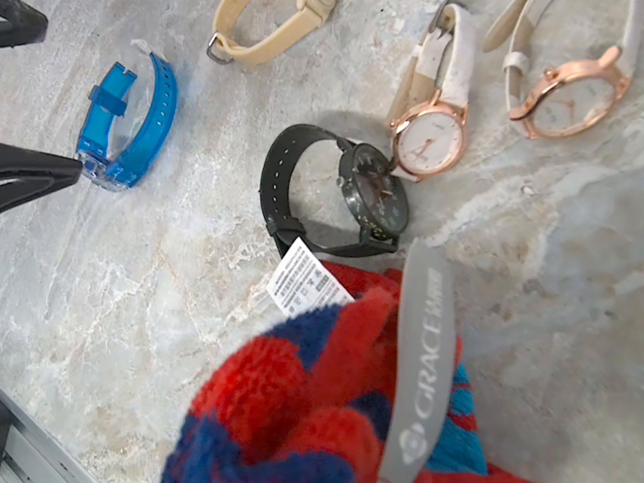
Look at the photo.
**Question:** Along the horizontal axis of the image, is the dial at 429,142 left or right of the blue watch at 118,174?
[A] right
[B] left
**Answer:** [A] right

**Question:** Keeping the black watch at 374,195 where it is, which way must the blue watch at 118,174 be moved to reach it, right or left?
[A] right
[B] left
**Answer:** [A] right

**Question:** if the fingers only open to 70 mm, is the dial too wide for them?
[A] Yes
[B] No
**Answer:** [B] No

